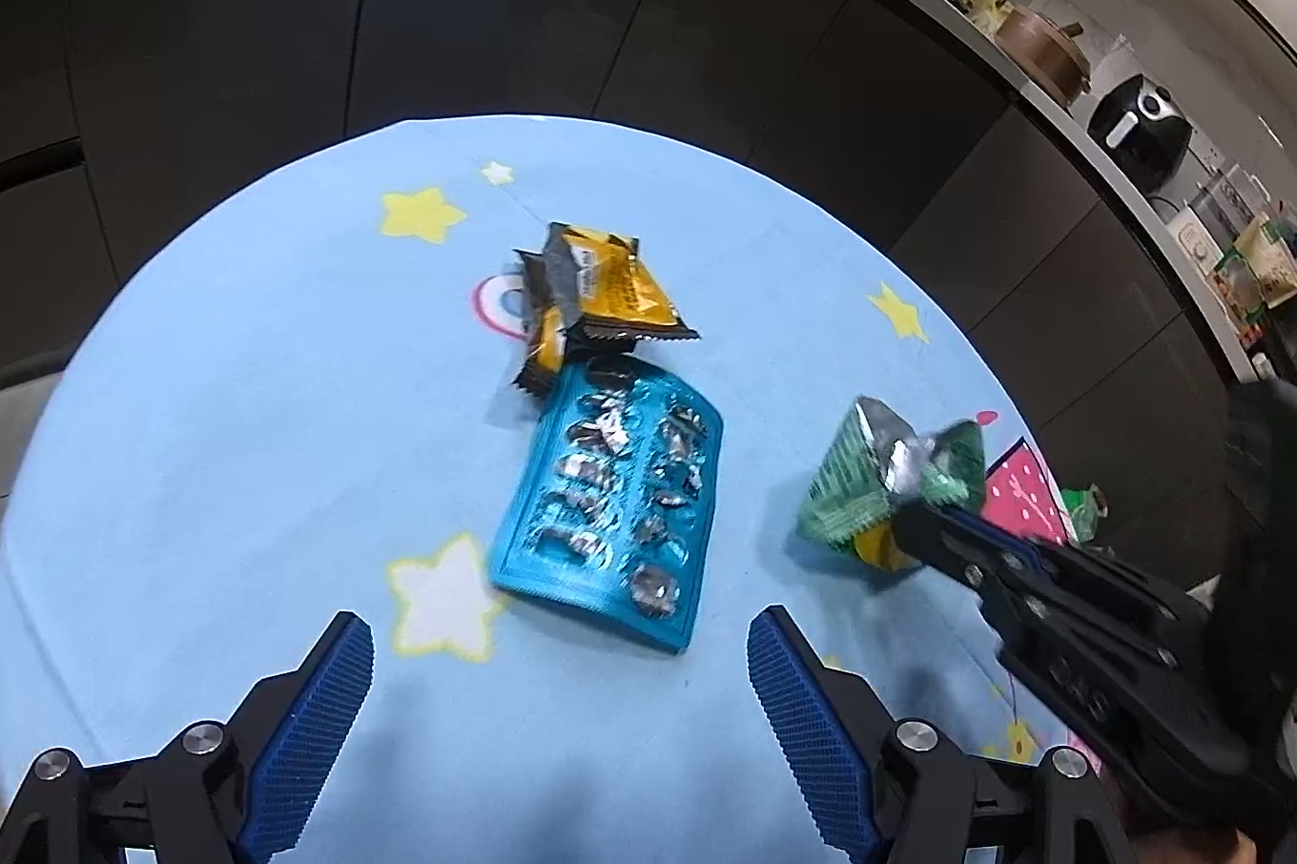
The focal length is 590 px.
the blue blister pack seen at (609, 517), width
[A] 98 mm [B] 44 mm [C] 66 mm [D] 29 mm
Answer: C
